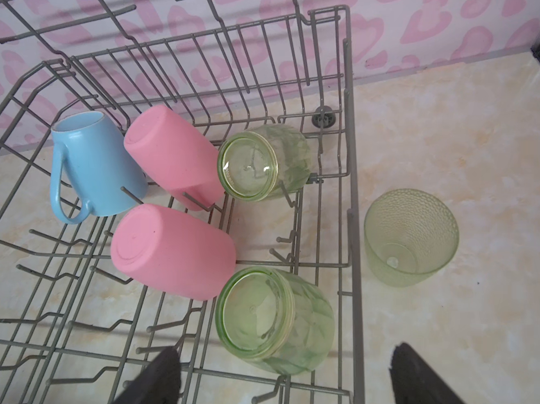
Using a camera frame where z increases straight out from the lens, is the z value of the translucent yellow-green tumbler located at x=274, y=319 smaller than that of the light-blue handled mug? yes
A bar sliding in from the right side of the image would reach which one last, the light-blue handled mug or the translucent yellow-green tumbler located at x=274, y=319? the light-blue handled mug
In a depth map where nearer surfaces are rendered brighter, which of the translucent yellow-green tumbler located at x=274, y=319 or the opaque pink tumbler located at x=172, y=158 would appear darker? the opaque pink tumbler
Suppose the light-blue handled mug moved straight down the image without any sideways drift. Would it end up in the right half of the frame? no
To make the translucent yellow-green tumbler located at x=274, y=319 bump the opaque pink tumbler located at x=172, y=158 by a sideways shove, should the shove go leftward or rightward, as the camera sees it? leftward
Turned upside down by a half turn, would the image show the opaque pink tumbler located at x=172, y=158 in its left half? no
